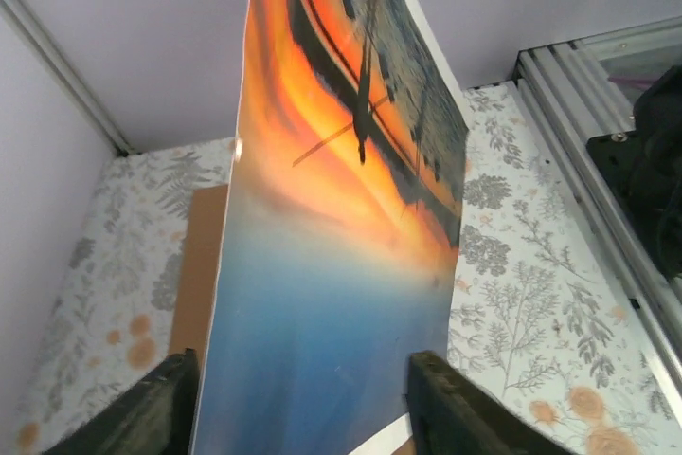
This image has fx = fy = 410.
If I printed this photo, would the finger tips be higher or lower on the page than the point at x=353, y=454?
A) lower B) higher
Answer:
B
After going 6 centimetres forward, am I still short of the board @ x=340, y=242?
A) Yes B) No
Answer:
A
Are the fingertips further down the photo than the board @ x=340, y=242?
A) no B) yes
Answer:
B
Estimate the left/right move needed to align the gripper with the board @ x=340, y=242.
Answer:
Right by 1.8 centimetres
